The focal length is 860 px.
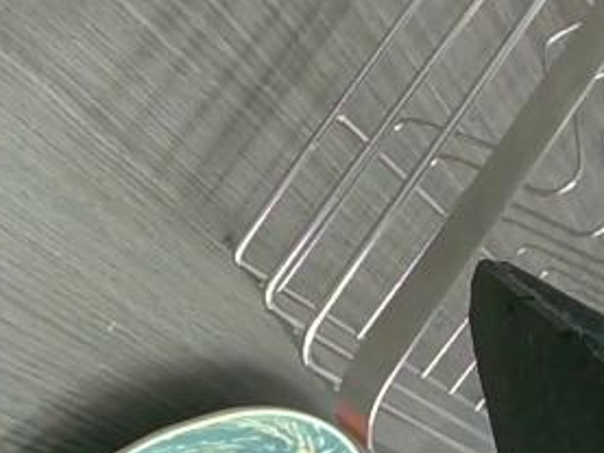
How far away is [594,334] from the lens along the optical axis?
110mm

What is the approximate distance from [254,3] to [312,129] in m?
0.061

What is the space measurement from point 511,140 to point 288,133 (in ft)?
0.361

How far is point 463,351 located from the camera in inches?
18.34

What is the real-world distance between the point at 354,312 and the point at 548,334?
28.0 centimetres

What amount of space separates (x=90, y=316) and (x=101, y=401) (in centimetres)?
4.0

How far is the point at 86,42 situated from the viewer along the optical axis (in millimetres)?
258

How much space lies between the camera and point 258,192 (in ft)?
1.077

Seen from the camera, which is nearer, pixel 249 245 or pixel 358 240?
pixel 249 245

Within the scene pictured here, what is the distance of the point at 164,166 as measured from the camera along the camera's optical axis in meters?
0.296

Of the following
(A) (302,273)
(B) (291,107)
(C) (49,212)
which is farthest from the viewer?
(A) (302,273)

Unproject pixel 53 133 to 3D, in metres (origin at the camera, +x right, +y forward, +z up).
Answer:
(-0.078, 0.265, 0.029)

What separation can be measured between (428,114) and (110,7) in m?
0.160

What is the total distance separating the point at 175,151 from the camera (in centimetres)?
29.6

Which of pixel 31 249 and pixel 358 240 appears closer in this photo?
pixel 31 249

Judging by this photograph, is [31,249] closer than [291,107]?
Yes

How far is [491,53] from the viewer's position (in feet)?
1.235

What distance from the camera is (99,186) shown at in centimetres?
28.3

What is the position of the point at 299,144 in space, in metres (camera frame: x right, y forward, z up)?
(-0.001, 0.330, 0.032)

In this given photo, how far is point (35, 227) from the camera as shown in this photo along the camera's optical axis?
27.6cm

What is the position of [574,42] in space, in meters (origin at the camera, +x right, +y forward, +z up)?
(0.074, 0.234, 0.050)

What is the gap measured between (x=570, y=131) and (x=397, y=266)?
0.121m

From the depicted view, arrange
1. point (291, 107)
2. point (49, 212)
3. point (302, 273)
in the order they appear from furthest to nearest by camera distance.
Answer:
point (302, 273) → point (291, 107) → point (49, 212)
